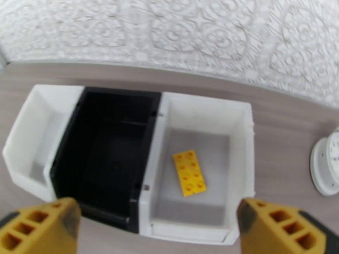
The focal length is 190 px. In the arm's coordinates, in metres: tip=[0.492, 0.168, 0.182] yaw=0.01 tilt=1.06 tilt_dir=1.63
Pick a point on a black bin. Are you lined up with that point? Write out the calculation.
Black bin: at (108, 156)
Where the gripper would land if lowered vertically: (172, 221)
Gap right in the image ~ -0.098 m
Gap up in the image ~ 0.099 m
Image right, in the arm's axes = (cos(yaw), sin(yaw)) = (cos(0.01), sin(0.01)) = (1.000, 0.010)
Image up, in the arm's axes = (-sin(yaw), cos(yaw)) = (-0.010, 1.000)
Move = gap right * image right + gap up * image up = -0.098 * (1.000, 0.010) + 0.099 * (-0.010, 1.000) = (-0.099, 0.098) m
Goal = tip + move = (0.492, 0.168) + (-0.099, 0.098) = (0.393, 0.266) m
Distance to move = sqrt((-0.099)**2 + 0.098**2) = 0.139 m
Lined up (within 0.02 m)? 0.139 >= 0.02, so no
